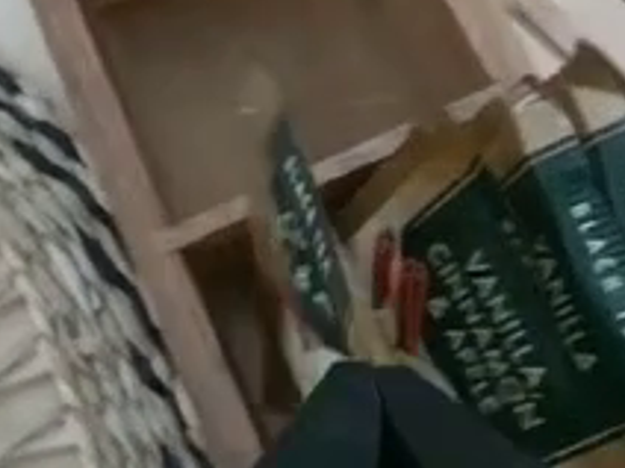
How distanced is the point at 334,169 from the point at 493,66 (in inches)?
1.32

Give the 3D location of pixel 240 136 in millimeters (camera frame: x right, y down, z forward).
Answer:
(-16, -22, 215)

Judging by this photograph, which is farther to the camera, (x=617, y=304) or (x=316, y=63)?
(x=316, y=63)

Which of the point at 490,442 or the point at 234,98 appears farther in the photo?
the point at 234,98

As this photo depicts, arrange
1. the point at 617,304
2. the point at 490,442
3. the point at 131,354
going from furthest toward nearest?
the point at 131,354
the point at 617,304
the point at 490,442

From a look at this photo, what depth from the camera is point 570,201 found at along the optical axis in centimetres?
13.8

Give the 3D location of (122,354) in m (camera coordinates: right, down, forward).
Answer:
(-0.041, 0.026, 0.204)

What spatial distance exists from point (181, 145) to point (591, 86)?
103 millimetres

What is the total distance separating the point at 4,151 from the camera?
8.69 inches

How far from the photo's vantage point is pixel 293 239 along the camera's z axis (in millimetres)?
152

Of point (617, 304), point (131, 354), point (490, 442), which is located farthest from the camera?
point (131, 354)

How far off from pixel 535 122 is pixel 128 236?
72 millimetres

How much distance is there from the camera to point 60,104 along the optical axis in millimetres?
225

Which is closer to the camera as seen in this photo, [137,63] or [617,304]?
[617,304]

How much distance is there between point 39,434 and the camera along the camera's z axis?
0.20 meters

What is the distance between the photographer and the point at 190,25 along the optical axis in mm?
223

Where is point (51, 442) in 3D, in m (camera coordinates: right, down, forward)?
(-0.055, 0.044, 0.199)

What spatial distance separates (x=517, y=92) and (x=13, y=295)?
0.12 m

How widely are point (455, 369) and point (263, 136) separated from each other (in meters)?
0.09

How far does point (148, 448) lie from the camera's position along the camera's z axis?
0.20 m

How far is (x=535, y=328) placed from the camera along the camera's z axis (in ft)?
0.46

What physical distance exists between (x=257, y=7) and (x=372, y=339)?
105 millimetres

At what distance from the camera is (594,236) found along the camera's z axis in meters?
0.14
